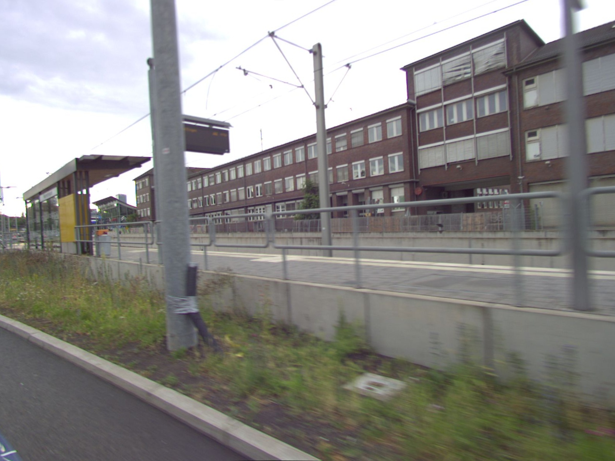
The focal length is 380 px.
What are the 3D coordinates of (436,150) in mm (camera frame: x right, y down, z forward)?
(13161, -8021, 40462)

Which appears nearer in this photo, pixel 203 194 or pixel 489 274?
pixel 489 274

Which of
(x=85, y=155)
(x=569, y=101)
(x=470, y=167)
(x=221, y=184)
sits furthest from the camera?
(x=221, y=184)

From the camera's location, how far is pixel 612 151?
30.1 meters

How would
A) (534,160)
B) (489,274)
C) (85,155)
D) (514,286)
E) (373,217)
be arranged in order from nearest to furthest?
(514,286), (489,274), (85,155), (534,160), (373,217)

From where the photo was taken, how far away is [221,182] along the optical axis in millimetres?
71619

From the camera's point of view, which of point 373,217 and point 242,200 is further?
point 242,200

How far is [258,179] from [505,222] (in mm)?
40398

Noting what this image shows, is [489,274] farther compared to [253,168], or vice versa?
[253,168]

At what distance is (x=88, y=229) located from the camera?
1229 centimetres

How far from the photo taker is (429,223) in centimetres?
3673

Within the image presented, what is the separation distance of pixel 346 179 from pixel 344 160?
247 cm

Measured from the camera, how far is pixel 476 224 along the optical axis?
33.6 meters

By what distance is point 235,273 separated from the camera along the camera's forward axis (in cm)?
556

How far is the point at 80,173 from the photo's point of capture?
12.1 meters

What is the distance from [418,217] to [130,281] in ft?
110

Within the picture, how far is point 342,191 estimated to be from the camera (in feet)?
161

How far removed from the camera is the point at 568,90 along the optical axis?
9.96 ft

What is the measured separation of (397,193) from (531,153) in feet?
43.5

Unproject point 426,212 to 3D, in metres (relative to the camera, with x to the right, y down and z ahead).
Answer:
(12.68, -1.89, 42.20)

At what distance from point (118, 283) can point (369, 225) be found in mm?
35313

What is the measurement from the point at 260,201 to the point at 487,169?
1388 inches

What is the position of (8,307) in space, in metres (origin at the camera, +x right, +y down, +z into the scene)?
(-5.83, 1.47, 7.11)
